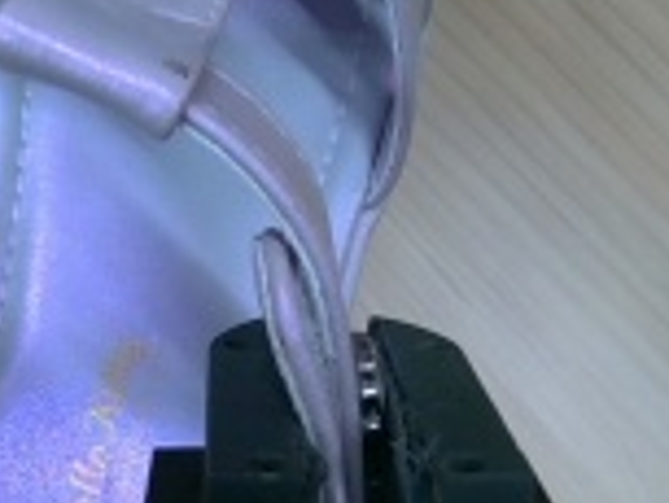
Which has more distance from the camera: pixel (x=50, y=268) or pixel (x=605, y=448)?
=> pixel (x=605, y=448)
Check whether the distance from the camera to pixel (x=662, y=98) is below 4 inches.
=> nope
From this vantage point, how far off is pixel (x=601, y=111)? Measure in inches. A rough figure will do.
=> 8
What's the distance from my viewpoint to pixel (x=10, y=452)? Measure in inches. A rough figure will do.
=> 4
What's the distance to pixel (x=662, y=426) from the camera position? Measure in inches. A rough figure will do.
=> 7
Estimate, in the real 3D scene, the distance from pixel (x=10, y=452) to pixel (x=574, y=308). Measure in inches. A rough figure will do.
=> 4
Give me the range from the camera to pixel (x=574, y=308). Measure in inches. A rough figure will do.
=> 7
